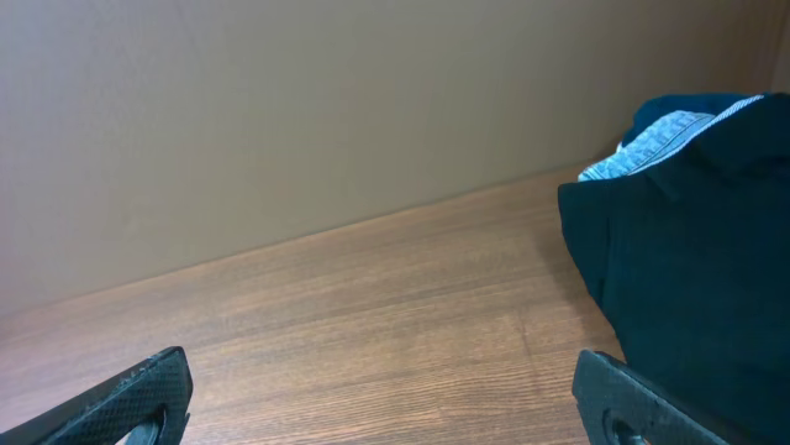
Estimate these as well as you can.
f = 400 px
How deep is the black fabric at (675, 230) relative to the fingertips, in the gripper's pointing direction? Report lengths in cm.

~23.3 centimetres

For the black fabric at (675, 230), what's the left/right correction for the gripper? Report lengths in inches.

Right: 9.4 inches

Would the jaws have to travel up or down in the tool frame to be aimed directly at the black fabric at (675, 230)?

Down

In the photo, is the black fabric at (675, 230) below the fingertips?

No

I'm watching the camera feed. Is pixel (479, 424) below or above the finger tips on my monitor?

Below

